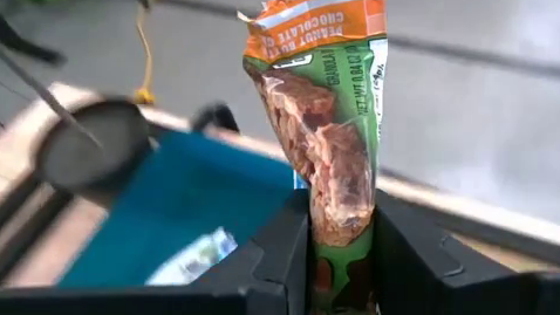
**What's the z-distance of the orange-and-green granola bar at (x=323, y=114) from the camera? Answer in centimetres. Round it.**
It's roughly 9 cm from the lens.

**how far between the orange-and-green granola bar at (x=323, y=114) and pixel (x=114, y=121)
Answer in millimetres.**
About 401 mm apart.

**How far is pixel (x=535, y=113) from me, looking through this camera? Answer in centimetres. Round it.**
About 151 cm from the camera.

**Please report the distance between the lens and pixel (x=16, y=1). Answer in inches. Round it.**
Close to 98 in.

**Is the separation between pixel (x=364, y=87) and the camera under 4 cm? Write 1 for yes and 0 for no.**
0

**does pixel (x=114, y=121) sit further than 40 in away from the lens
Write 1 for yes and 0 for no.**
0

